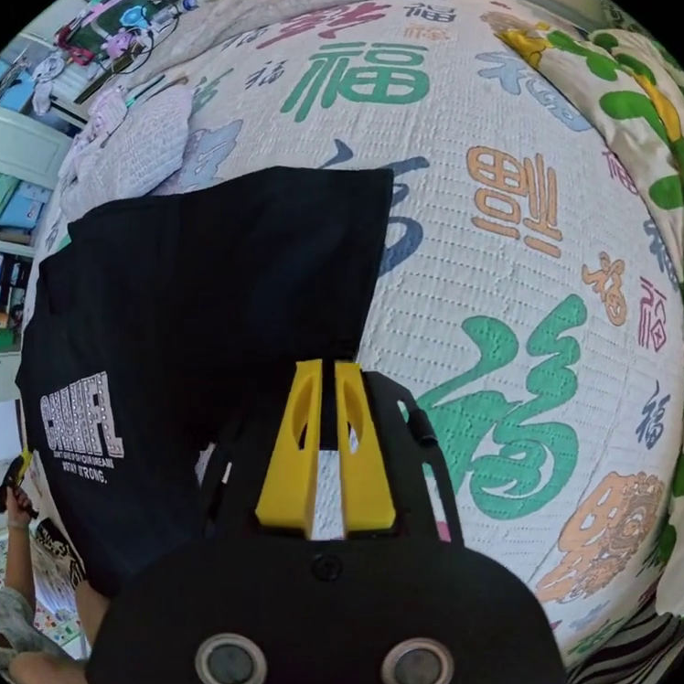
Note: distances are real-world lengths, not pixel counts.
The direct distance between the spot at (400, 312) and the spot at (201, 356) works out to 6 inches.
The spot at (400, 312) lies at roughly 6 inches from the camera.
Of the spot at (438, 347) and the spot at (201, 356), the more distant from the viewpoint is the spot at (201, 356).
The actual distance between the spot at (438, 347) and the spot at (309, 266) is close to 4 inches.
The 3D distance between the spot at (391, 337) and the spot at (379, 293) comes to 1 inch.
The z-distance from the camera to the spot at (385, 306) is 6 inches.
By my estimate, the spot at (309, 266) is 6 inches from the camera.
